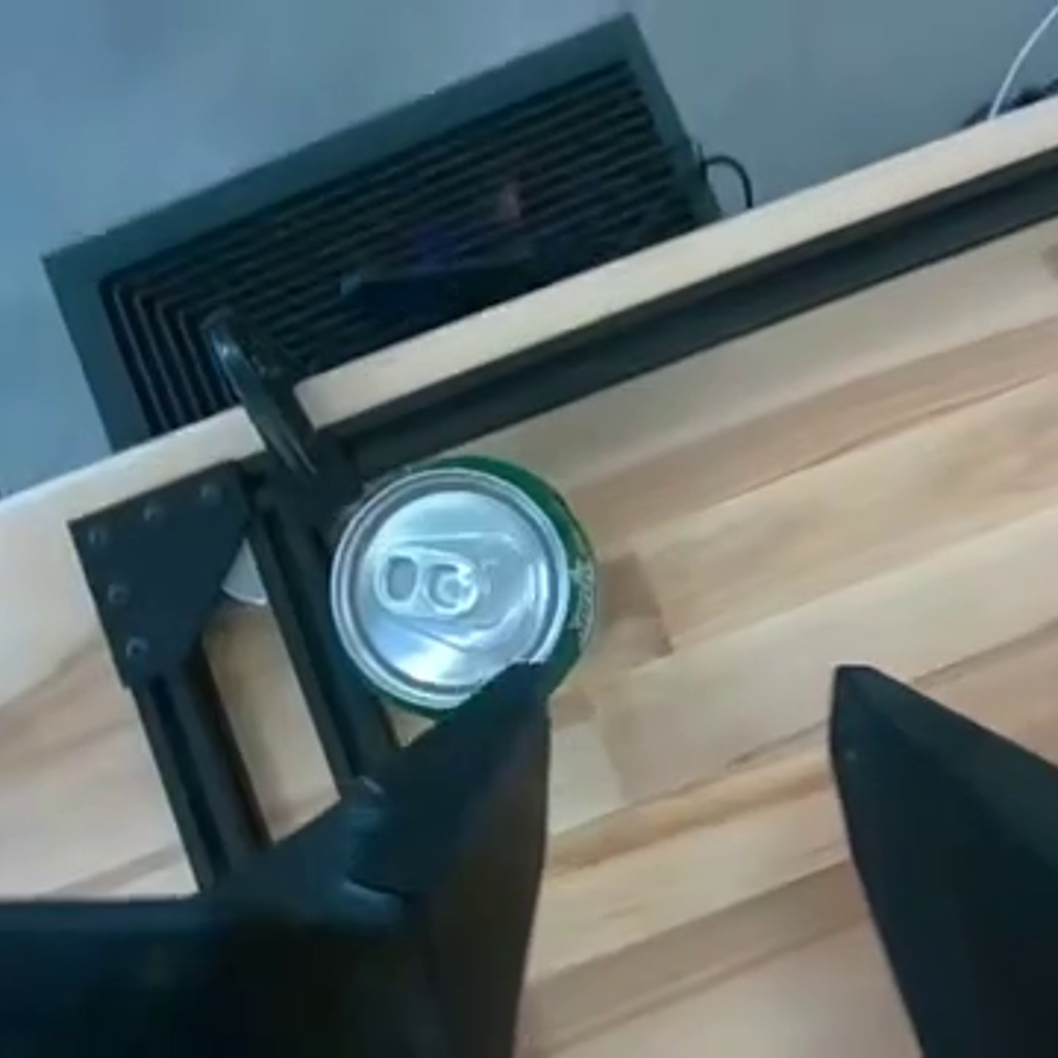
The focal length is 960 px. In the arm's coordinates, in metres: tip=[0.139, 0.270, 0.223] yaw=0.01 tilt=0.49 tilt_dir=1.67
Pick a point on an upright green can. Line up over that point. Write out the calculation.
Upright green can: at (454, 589)
Spot straight below the gripper: (668, 682)
Gap right in the image ≈ -0.050 m
Gap up in the image ≈ 0.021 m
Image right, in the arm's axes = (cos(yaw), sin(yaw)) = (cos(0.01), sin(0.01)) = (1.000, 0.010)
Image up, in the arm's axes = (-sin(yaw), cos(yaw)) = (-0.010, 1.000)
Move = gap right × image right + gap up × image up = -0.050 × (1.000, 0.010) + 0.021 × (-0.010, 1.000) = (-0.050, 0.021) m
Goal = tip + move = (0.139, 0.270) + (-0.050, 0.021) = (0.089, 0.291) m
Distance to move = √((-0.050)² + 0.021²) = 0.054 m
Lined up already (within 0.02 m)? 0.054 ≥ 0.02, so no
